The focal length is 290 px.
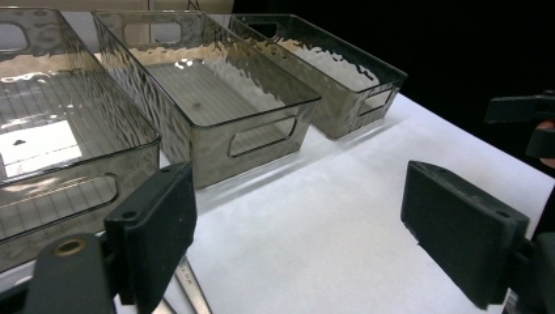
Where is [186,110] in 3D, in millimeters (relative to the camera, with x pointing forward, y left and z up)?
(360, 115, 59)

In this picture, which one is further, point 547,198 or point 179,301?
point 547,198

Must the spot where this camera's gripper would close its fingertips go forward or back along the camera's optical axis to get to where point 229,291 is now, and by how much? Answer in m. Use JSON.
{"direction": "forward", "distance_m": 0.095}

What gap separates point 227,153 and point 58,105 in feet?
0.686

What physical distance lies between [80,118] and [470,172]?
0.514 meters

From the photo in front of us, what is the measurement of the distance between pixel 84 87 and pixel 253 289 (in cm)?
30.4

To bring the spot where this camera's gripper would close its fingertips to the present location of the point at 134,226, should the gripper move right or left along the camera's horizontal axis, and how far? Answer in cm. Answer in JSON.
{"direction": "left", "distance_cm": 4.0}

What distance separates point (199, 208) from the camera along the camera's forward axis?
25.6 cm

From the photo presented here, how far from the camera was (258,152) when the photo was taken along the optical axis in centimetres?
29.2

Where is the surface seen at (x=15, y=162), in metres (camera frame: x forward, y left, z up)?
(0.244, 0.227, -0.005)

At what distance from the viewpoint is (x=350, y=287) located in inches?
9.17

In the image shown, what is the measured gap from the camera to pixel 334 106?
367mm

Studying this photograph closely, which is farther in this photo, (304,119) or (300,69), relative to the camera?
(300,69)

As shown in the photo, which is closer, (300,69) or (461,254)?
(461,254)

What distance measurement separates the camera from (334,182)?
12.83 inches

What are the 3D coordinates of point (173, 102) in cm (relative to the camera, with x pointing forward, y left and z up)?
(23.8, 8.7, 4.6)

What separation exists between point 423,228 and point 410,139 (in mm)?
400

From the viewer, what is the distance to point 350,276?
0.240 m

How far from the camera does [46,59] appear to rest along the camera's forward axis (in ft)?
1.115

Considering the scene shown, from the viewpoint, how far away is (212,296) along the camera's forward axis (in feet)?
0.663

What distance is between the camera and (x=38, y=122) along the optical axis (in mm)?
285

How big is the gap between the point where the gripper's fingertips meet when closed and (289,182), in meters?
0.196

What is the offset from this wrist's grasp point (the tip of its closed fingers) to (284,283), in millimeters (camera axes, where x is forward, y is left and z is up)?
(109, 4, -92)

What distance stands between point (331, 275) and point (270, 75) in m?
0.244

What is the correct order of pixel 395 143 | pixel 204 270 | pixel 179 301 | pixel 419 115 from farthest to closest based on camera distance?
pixel 419 115, pixel 395 143, pixel 204 270, pixel 179 301

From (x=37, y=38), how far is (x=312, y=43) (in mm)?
412

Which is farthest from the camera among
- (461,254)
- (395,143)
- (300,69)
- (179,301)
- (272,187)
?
(395,143)
